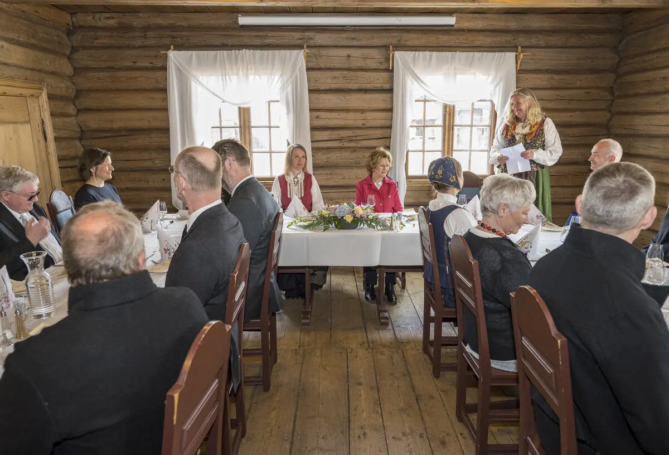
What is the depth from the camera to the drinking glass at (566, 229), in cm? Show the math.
Opposite edges: (579, 214), (559, 241)
Real size parallel to the image plane ≈ 21.6 cm
Apparent size = √((579 − 559)² + (241 − 214)²) = 34 px
Focal length ≈ 470 px
Distance = focal length × real size / apparent size = 470 × 21.6 / 34 = 298.6 cm
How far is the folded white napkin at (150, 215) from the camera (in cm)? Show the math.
Opposite edges: (158, 199), (144, 232)
Real size parallel to the image plane ≈ 28.3 cm
Apparent size = √((158 − 144)² + (232 − 199)²) = 36 px
Distance = focal length × real size / apparent size = 470 × 28.3 / 36 = 369.5 cm
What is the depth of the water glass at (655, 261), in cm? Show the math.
Opposite edges: (657, 243), (653, 284)
Real size parallel to the image plane ≈ 19.1 cm
Apparent size = √((657 − 653)² + (284 − 243)²) = 41 px
Distance = focal length × real size / apparent size = 470 × 19.1 / 41 = 219.0 cm
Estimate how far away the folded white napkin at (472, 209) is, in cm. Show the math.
Opposite edges: (467, 202), (482, 218)
Real size parallel to the image plane ≈ 16.8 cm
Apparent size = √((482 − 467)² + (218 − 202)²) = 22 px
Distance = focal length × real size / apparent size = 470 × 16.8 / 22 = 358.9 cm
